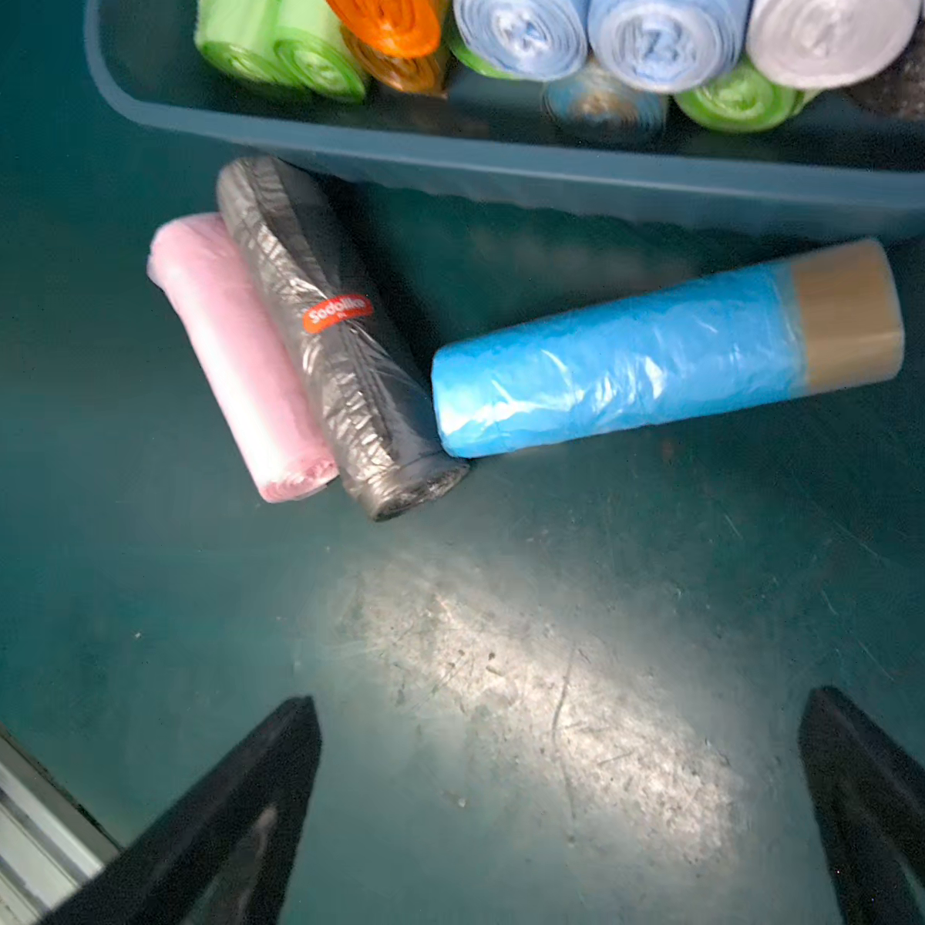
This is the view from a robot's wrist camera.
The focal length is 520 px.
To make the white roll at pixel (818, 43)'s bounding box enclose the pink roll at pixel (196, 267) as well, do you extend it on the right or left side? left
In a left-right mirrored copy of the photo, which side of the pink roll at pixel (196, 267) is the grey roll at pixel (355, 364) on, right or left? left
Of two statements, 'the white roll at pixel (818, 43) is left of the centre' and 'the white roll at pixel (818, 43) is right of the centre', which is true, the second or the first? the second
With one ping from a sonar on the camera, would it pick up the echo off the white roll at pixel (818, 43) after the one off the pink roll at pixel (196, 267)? no
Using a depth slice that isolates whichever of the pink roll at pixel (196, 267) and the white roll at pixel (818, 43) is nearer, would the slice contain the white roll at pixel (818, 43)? yes
